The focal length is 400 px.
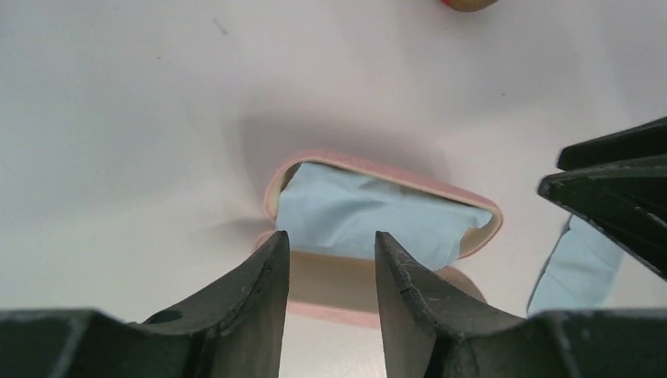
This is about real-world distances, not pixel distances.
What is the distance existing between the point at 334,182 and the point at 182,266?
0.332 ft

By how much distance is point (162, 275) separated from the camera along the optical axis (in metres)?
0.227

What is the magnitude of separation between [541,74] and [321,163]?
0.252 m

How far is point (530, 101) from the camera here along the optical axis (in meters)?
0.347

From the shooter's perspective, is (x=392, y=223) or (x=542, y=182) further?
(x=392, y=223)

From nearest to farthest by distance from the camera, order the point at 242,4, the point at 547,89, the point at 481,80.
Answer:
the point at 242,4, the point at 481,80, the point at 547,89

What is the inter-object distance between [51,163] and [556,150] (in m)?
0.378

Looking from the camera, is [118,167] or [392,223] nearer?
[118,167]

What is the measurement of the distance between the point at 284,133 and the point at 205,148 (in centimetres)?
5.1

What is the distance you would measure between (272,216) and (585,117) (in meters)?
0.315

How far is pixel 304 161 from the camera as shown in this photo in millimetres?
215

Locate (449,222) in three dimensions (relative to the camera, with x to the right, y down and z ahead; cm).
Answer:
(7.6, 2.2, 26.1)

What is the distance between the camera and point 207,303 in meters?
0.082

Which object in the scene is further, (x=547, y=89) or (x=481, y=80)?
(x=547, y=89)

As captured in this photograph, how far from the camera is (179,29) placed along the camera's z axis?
9.67 inches

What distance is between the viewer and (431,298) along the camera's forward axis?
0.083 meters

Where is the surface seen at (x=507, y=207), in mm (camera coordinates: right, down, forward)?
(143, 15, 325)

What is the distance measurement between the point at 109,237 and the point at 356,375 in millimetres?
176

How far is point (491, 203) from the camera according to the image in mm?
257

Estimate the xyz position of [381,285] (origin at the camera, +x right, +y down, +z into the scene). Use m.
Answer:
(0.014, 0.029, 0.119)

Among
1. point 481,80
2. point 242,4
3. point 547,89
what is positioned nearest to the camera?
point 242,4

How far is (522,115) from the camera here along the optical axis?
13.45 inches

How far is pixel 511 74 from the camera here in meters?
0.342
